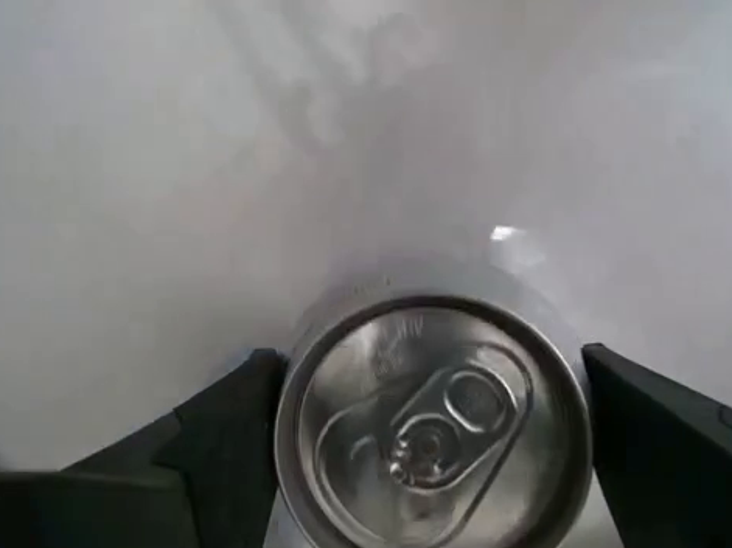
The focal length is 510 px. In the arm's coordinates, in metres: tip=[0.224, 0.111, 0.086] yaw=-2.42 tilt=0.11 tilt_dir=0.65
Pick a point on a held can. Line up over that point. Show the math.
Held can: pixel (434, 427)
Going straight down, the gripper lands at: (432, 366)
Offset right in the picture ~ 0.001 m
Offset up in the picture ~ -0.005 m
Picture right, in the arm's axes = (cos(yaw), sin(yaw)) = (cos(-2.42), sin(-2.42)) = (-0.751, -0.661)
Picture up, in the arm's axes = (-sin(yaw), cos(yaw)) = (0.661, -0.751)
Move = offset right * picture right + offset up * picture up = 0.001 * (-0.751, -0.661) + (-0.005) * (0.661, -0.751) = (-0.004, 0.003) m
Goal = tip + move = (0.224, 0.111) + (-0.004, 0.003) = (0.220, 0.114) m
Distance to move = sqrt((-0.004)**2 + 0.003**2) = 0.005 m
Lined up to begin with (within 0.02 m)? 0.005 < 0.02, so yes
